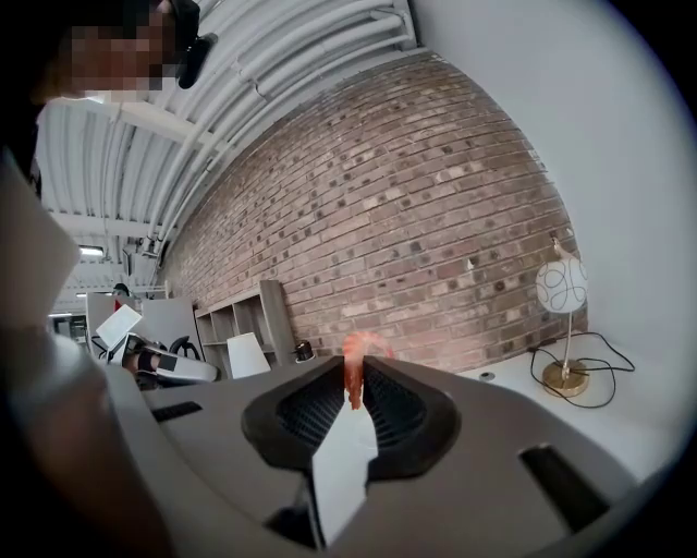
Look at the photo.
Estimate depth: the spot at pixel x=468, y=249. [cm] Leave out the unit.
52.2

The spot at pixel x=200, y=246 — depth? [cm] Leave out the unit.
129.4

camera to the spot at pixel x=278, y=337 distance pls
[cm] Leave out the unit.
71.1

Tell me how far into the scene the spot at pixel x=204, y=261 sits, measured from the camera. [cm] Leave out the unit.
125.2

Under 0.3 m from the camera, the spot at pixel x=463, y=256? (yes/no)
no

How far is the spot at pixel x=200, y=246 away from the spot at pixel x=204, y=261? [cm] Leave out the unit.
19.0

